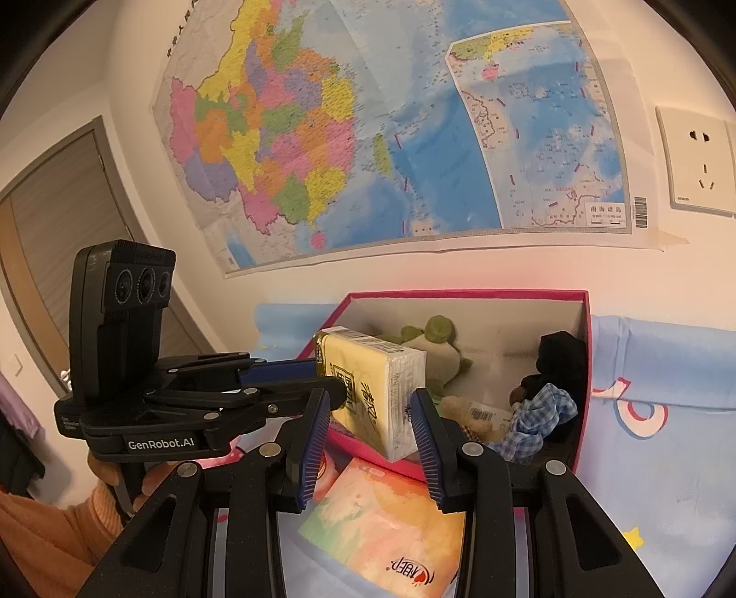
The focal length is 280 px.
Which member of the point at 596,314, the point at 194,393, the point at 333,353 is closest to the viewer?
the point at 194,393

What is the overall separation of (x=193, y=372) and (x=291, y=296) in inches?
16.97

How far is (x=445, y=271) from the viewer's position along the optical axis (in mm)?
317

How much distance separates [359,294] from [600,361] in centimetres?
29.2

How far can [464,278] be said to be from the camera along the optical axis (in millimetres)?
307

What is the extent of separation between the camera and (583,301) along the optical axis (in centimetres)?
19.1

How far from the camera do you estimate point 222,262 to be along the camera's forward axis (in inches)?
28.09

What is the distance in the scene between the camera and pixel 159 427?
0.273ft

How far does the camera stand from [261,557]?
40 mm

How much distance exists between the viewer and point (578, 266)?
0.692 ft

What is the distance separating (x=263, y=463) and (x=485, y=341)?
273 millimetres

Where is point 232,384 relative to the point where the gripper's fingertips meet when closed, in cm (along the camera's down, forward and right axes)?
(0.4, 4.0, -9.2)

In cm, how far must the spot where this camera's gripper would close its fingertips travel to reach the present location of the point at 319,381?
2.9

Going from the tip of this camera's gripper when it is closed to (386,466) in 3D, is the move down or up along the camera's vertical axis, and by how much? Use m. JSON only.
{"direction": "down", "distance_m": 0.073}

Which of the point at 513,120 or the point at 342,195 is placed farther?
the point at 342,195

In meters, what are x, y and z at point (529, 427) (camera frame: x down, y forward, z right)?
(0.060, 0.137, 0.092)

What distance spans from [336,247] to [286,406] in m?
0.311

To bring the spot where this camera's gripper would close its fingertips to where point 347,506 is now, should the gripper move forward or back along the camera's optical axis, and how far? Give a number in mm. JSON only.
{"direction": "forward", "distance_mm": 52}

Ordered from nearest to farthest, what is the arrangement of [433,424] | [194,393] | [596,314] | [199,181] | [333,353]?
1. [433,424]
2. [194,393]
3. [333,353]
4. [596,314]
5. [199,181]

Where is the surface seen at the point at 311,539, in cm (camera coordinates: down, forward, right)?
(16.6, 16.9, -4.5)

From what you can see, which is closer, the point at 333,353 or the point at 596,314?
the point at 333,353

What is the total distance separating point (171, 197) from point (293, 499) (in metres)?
0.996

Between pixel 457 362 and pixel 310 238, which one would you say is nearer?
pixel 457 362

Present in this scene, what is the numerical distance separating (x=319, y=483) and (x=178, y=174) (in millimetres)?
811

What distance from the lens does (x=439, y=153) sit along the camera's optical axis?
0.227 meters

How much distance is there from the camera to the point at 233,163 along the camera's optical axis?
407 mm

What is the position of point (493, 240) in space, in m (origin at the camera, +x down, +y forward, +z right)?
(-0.082, 0.255, 0.122)
